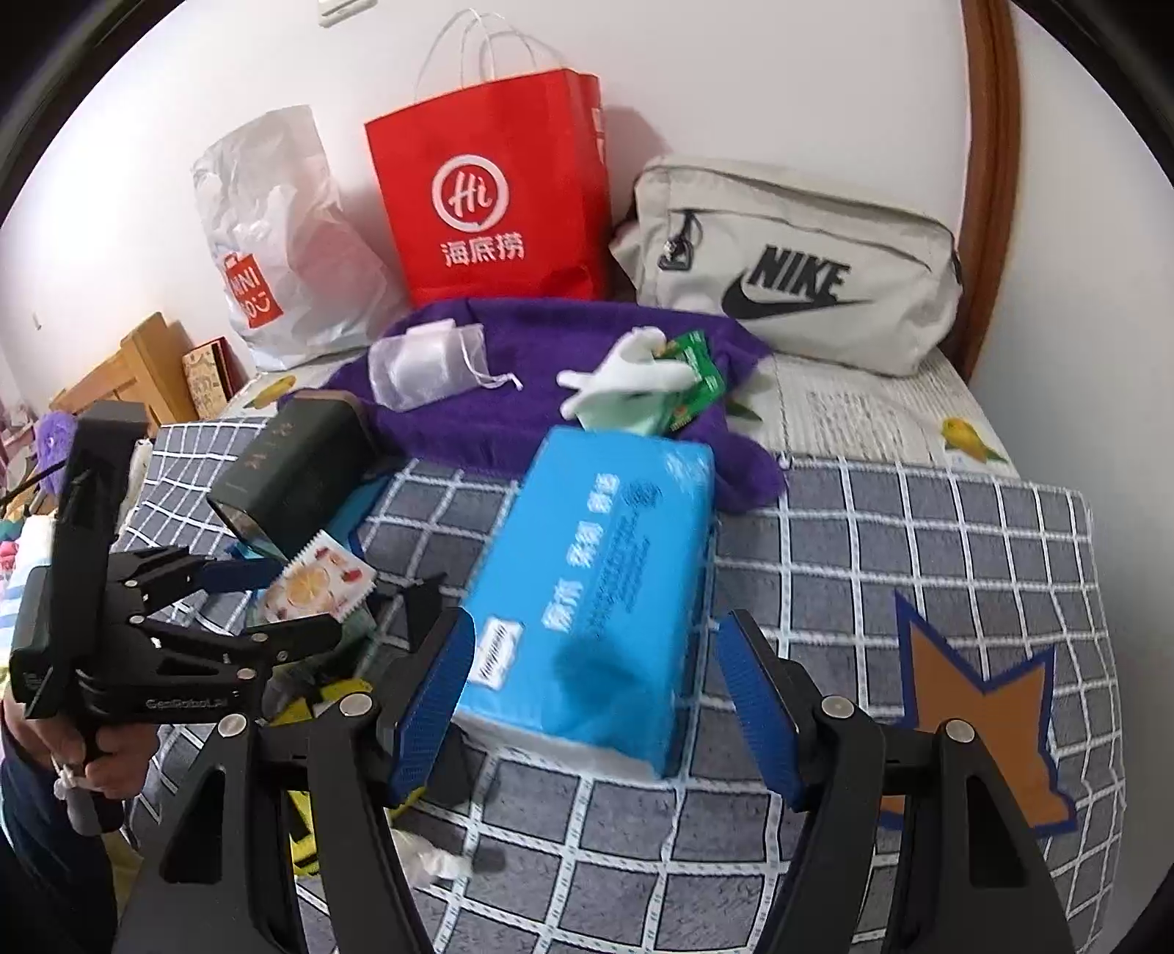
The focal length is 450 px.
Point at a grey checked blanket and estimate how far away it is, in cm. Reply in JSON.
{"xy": [580, 862], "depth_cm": 14.0}
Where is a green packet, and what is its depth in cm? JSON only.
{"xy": [690, 349], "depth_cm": 34.6}
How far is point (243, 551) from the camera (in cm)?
27.2
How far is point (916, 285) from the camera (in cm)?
31.0
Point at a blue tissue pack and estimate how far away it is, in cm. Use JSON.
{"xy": [580, 597], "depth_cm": 16.5}
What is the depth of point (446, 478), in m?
0.30
